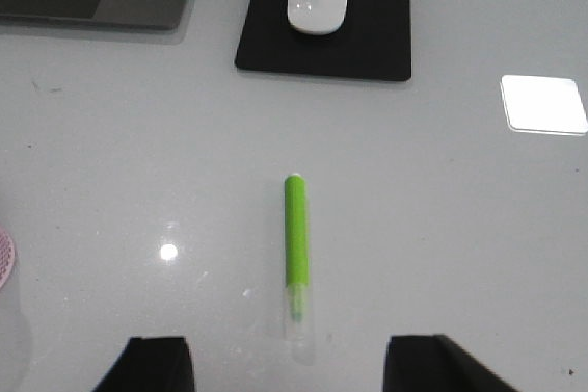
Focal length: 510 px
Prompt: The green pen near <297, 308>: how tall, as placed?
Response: 0.6 inches

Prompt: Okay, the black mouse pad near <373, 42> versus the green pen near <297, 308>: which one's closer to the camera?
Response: The green pen

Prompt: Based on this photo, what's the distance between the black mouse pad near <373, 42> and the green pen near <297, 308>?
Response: 11.5 inches

